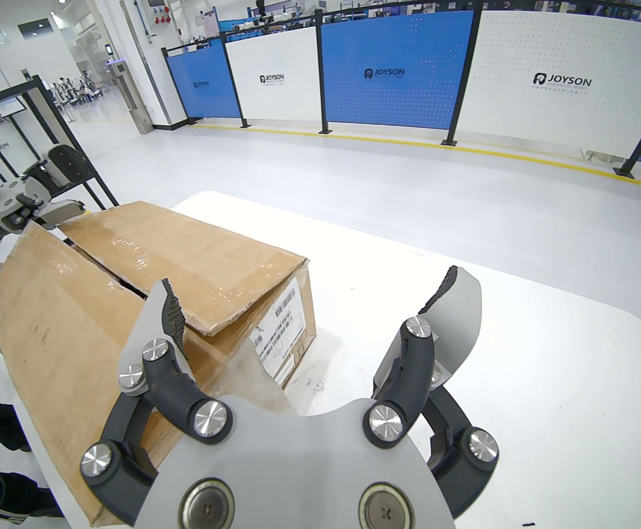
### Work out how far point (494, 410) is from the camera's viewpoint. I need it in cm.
26.4 centimetres

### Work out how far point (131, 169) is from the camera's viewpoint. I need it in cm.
284.4 centimetres

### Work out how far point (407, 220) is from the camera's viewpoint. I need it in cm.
157.4 centimetres

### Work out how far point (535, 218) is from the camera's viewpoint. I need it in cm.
143.7 centimetres

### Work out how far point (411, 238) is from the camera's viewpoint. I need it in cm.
145.6 centimetres

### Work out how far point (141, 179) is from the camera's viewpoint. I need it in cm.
258.2 centimetres

